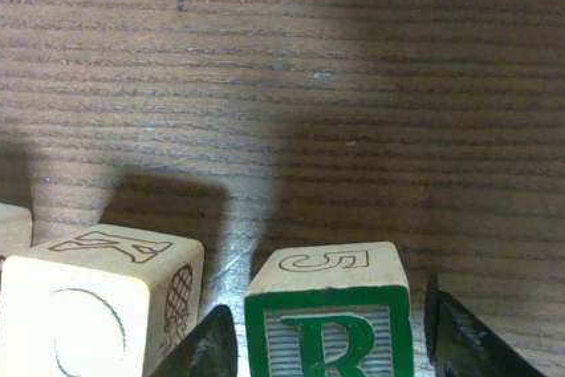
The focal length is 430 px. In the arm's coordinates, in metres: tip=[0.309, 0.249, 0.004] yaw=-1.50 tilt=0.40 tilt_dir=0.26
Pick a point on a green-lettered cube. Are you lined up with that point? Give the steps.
Green-lettered cube: pixel (329, 294)
Spot straight below the gripper: (319, 337)
Error right in the picture: about 0.003 m
Error up in the picture: about 0.016 m
Picture right, in the arm's axes = (cos(yaw), sin(yaw)) = (cos(-1.50), sin(-1.50)) = (0.071, -0.997)
Picture up, in the arm's axes = (-sin(yaw), cos(yaw)) = (0.997, 0.071)
Move = error right * picture right + error up * picture up = 0.003 * (0.071, -0.997) + 0.016 * (0.997, 0.071) = (0.016, -0.002) m
New position = tip + move = (0.309, 0.249) + (0.016, -0.002) = (0.325, 0.247) m
Distance to move = sqrt(0.016^2 + (-0.002)^2) = 0.016 m
Lined up (within 0.02 m)? 0.016 < 0.02, so yes
